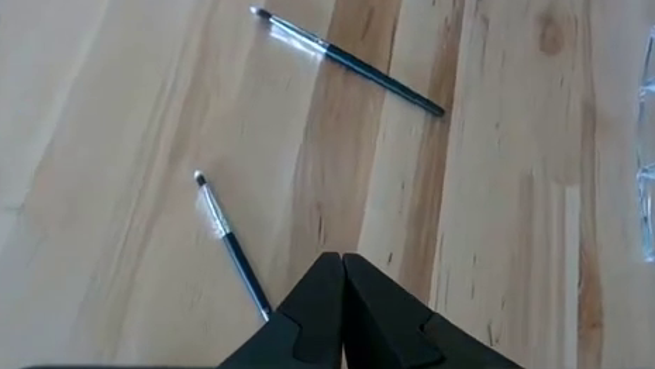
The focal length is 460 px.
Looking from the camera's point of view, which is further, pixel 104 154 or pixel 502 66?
pixel 502 66

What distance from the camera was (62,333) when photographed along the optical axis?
214 millimetres

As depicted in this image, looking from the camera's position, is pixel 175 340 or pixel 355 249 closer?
pixel 175 340

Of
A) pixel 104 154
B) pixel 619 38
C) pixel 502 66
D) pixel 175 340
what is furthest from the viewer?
pixel 619 38

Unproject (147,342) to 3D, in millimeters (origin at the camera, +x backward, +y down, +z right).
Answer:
(-220, 79, -90)

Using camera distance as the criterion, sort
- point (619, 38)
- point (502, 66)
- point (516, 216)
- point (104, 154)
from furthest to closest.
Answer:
point (619, 38), point (502, 66), point (516, 216), point (104, 154)

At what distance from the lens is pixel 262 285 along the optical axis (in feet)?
0.784

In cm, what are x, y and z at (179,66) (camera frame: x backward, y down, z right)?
(-27.2, -7.1, -8.9)

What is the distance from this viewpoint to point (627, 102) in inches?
12.64

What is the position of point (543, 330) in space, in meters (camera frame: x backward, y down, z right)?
(-0.258, 0.082, 0.121)

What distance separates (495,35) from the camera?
321 mm

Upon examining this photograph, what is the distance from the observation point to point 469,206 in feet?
0.902

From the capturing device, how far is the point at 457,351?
63mm

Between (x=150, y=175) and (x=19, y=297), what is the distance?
0.088m

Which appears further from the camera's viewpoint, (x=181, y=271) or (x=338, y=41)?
(x=338, y=41)

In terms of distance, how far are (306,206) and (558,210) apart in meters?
0.156

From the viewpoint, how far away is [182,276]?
9.17 inches

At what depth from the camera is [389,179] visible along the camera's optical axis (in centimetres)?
27.2

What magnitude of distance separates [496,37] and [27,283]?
32.2cm

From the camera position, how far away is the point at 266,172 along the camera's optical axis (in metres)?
0.260

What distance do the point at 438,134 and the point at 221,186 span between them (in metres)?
0.136

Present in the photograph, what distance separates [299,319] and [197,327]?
0.175 meters
